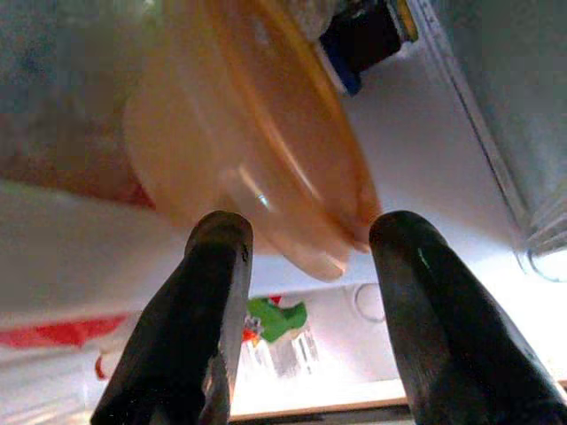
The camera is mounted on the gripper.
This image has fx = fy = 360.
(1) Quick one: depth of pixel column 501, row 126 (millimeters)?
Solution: Approximately 360 mm.
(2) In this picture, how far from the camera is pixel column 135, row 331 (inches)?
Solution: Approximately 2.4 in.
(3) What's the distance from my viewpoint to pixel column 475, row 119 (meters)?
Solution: Approximately 0.409 m.
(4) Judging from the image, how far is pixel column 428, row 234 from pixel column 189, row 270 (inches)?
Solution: Approximately 2.1 in.
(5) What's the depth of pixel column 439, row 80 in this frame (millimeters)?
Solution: Approximately 416 mm.
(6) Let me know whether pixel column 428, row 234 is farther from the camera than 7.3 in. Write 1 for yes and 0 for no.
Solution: 0
